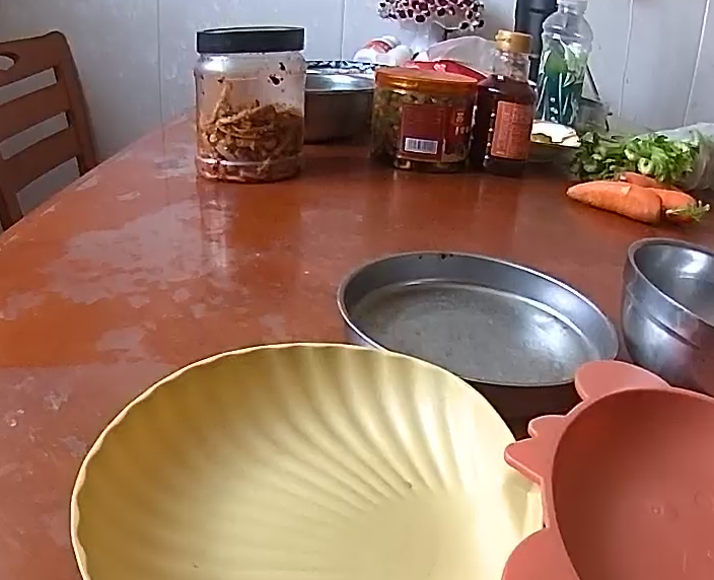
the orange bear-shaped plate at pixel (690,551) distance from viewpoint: 19 centimeters
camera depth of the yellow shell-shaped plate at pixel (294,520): 19 centimeters
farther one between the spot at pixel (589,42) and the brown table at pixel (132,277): the spot at pixel (589,42)
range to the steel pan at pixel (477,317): 34 centimeters
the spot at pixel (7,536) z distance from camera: 18 centimeters
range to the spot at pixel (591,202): 57 centimeters
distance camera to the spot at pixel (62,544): 18 centimeters
